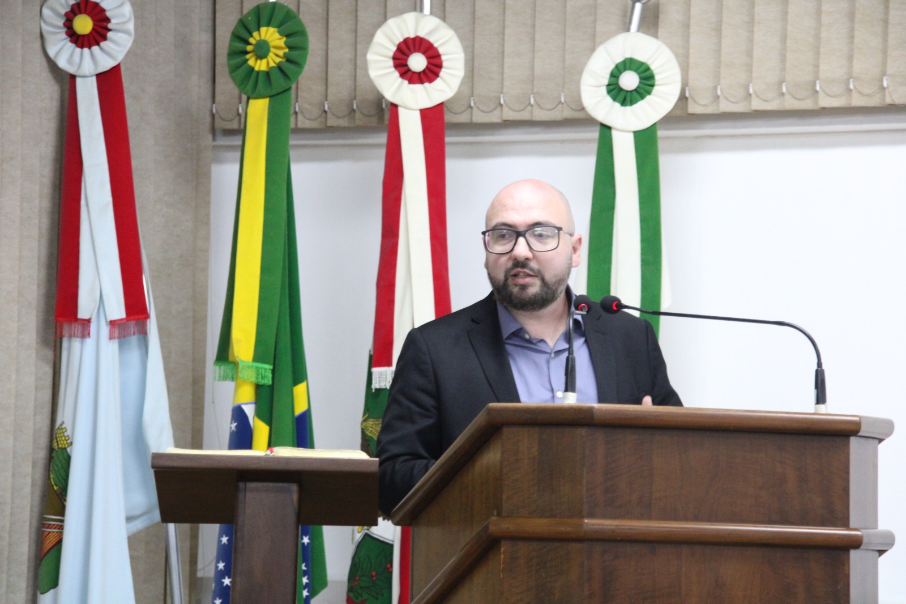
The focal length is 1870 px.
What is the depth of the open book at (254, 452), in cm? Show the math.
Edges: (166, 448), (367, 455)
Physical size ≈ 31.5 cm
Apparent size = √((367 - 166)² + (455 - 448)²) = 201 px
Distance = focal length × physical size / apparent size = 1870 × 31.5 / 201 = 293.1 cm
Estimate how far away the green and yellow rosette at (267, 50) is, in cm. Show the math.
Edges: (267, 2), (267, 97)
Physical size ≈ 31.5 cm
Apparent size = 97 - 2 = 95 px
Distance = focal length × physical size / apparent size = 1870 × 31.5 / 95 = 620.1 cm
